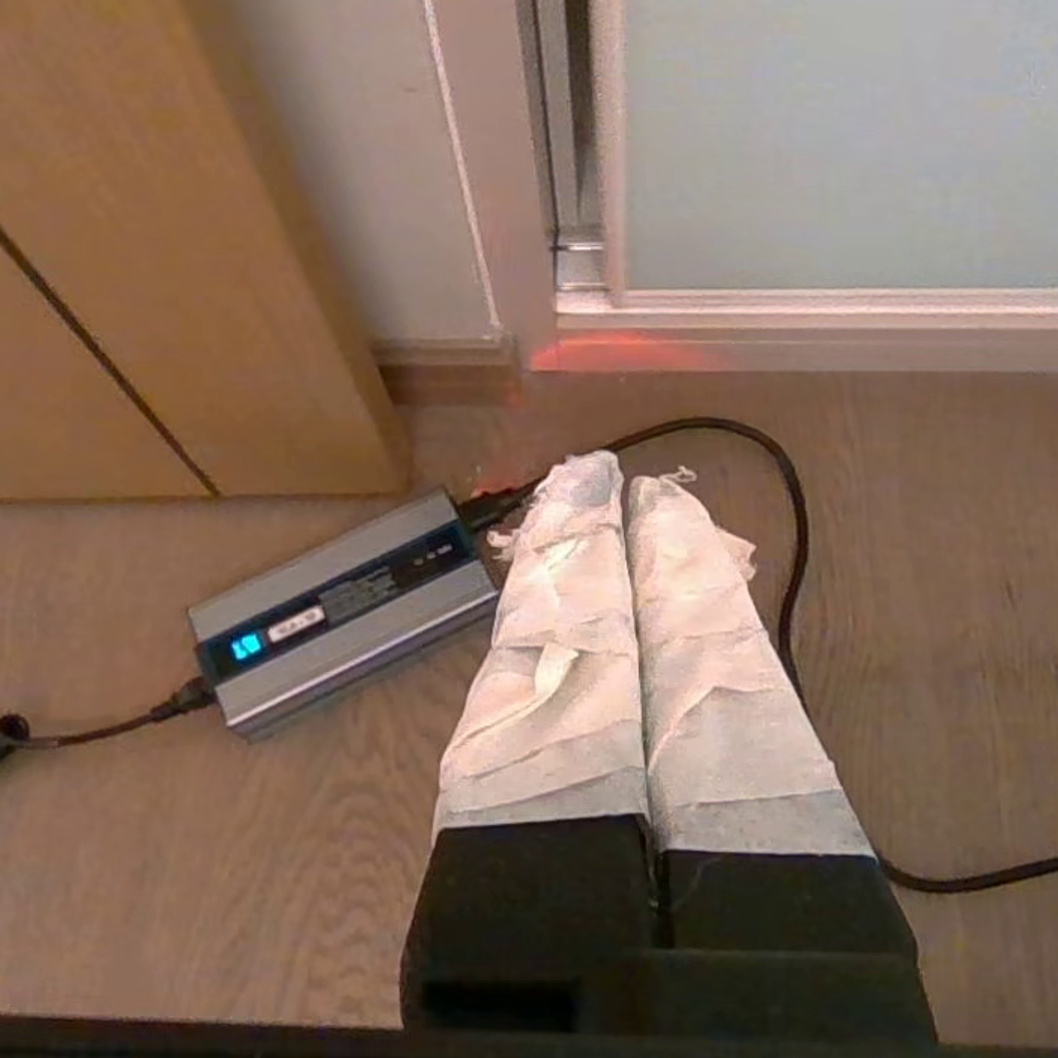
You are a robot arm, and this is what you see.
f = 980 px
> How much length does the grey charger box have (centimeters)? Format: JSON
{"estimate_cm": 23}
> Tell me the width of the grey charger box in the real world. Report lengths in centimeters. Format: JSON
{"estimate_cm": 11}
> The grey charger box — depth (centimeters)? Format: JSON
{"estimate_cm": 75}
